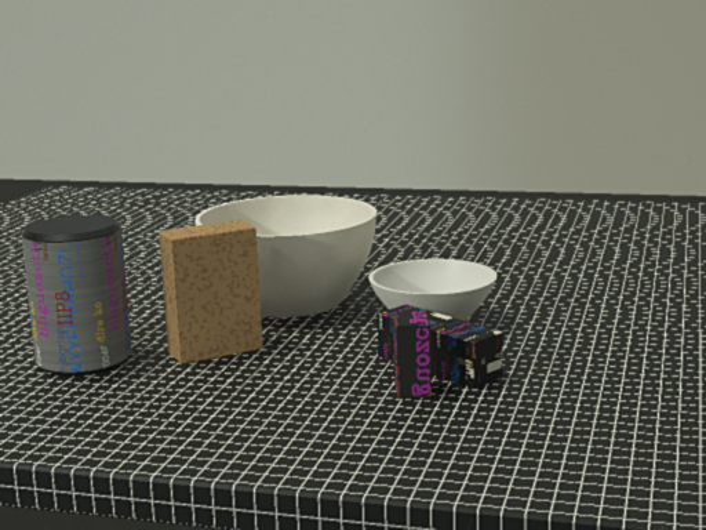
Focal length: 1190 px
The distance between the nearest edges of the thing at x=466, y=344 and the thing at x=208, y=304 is 9 cm.
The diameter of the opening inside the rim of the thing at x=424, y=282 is 10 cm.
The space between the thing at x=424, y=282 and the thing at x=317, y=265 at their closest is 2 cm.
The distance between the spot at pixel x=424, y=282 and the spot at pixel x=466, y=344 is 19 cm.
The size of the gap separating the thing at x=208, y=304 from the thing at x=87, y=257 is 3 cm.
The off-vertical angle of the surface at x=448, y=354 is 0 degrees.
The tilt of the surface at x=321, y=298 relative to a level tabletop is 56 degrees.
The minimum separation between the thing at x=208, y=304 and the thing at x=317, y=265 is 2 cm.
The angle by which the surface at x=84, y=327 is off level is 90 degrees.
